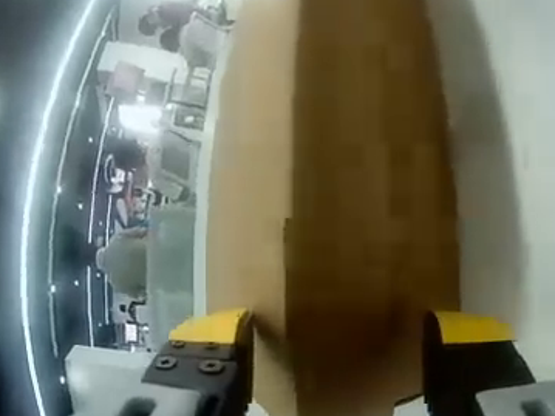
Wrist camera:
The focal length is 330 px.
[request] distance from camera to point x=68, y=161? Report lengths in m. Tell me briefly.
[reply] 4.26 metres or so.
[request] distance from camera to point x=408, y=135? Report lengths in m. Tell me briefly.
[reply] 0.14 metres or so.
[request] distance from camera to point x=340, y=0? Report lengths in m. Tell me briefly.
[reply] 0.13 metres or so.
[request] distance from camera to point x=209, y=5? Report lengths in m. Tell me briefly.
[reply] 2.89 metres or so.
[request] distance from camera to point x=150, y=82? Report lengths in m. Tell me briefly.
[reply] 3.72 metres or so.
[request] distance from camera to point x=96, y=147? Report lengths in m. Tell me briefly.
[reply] 4.53 metres or so.
